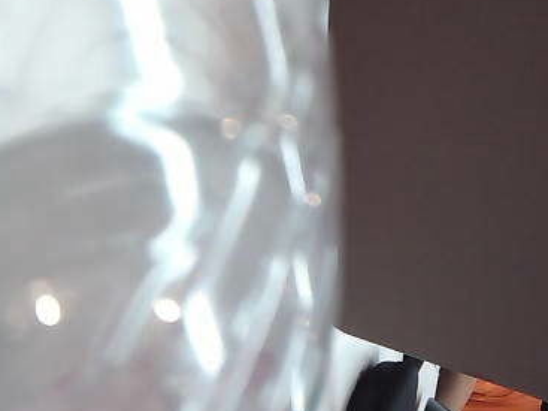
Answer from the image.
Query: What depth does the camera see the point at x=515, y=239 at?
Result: 47.2 centimetres
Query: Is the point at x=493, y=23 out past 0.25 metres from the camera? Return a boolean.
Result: true
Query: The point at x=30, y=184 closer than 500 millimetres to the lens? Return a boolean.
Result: true
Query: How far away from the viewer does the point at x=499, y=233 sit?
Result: 47.6 centimetres
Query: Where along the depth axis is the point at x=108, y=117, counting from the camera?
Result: 30.8 centimetres
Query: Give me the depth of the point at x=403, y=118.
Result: 47.7 centimetres
